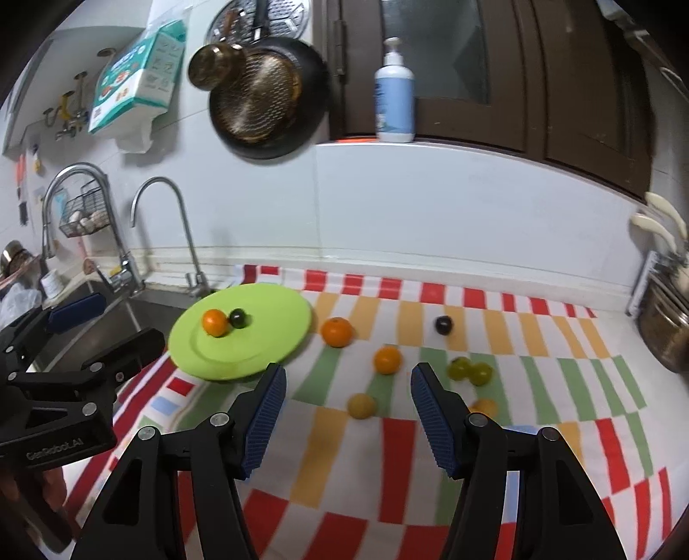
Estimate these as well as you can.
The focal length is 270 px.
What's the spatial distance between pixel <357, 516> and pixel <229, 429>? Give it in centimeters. Measured in 3D, the distance from pixel <357, 516> to pixel <229, 429> is 17.4 cm.
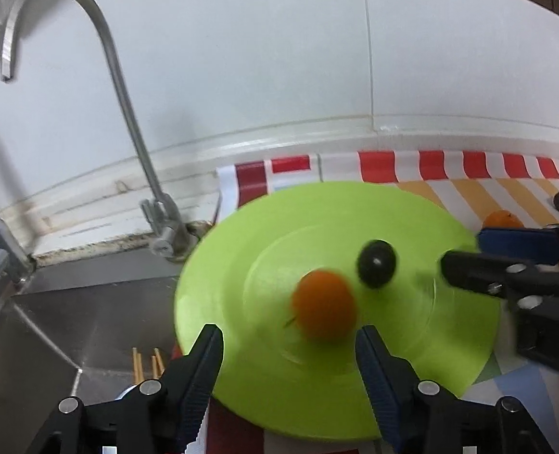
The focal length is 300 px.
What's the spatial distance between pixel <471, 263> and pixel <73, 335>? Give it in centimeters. Measured in 3D, the distance from pixel <471, 263> to pixel <73, 335> is 31.6 cm.
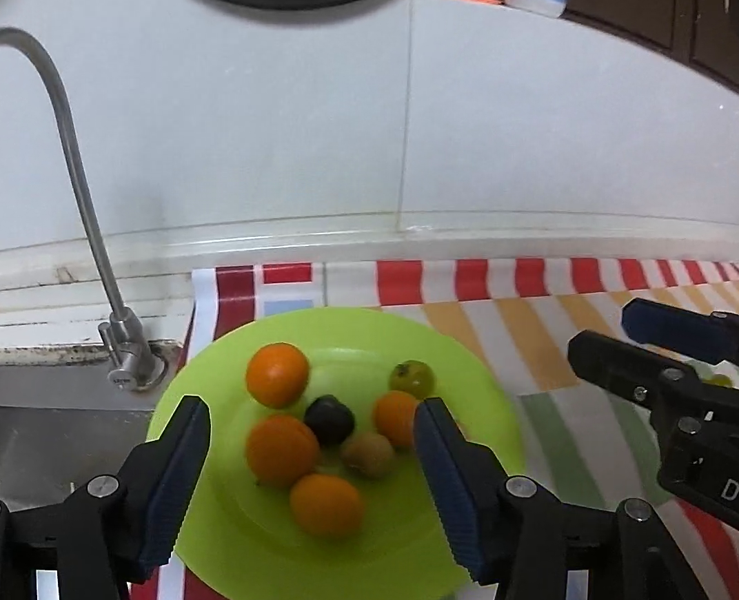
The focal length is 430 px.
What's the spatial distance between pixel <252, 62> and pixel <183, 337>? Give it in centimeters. Measured in 3D, the distance from pixel <252, 62> to pixel <183, 337> is 21.9 cm.
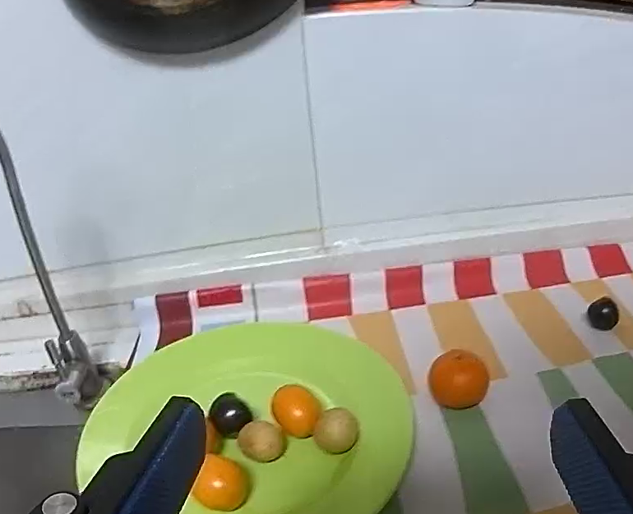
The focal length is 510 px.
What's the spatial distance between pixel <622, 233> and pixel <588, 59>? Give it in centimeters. Measured in 3D, the distance from pixel <622, 233> to pixel <588, 59> is 18.7 cm.
